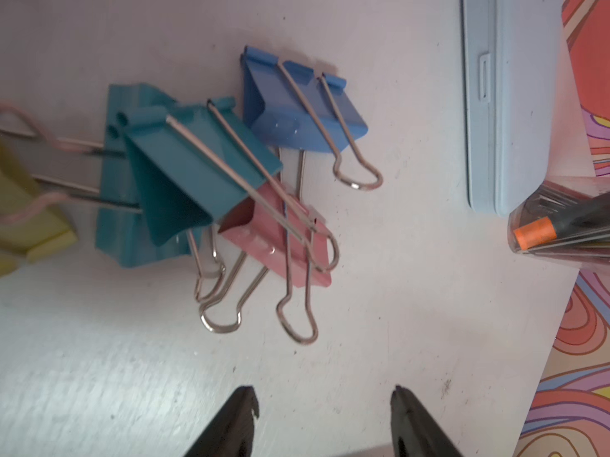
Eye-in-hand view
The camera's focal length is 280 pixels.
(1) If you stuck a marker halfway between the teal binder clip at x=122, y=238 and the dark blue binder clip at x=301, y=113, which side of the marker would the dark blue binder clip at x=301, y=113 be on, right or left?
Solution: Right
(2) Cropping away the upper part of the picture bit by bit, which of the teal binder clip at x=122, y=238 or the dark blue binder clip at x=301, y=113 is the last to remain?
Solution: The teal binder clip
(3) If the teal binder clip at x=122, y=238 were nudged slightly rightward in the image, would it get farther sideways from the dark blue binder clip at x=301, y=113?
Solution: No
